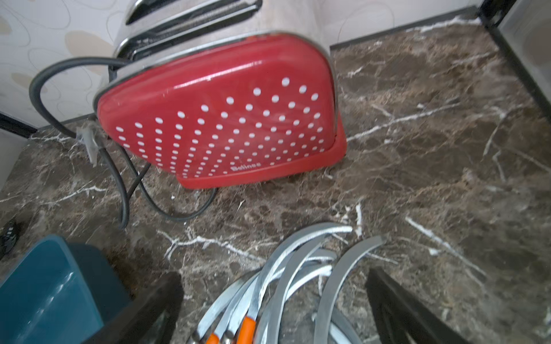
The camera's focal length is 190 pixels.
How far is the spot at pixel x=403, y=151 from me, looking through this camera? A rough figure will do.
roughly 27 cm
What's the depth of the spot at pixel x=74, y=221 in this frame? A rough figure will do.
roughly 39 cm
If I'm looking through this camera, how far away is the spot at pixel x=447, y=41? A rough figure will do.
roughly 31 cm
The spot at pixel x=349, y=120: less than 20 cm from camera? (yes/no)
no
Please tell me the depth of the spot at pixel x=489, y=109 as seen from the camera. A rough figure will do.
roughly 25 cm
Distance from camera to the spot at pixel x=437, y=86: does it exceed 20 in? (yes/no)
no
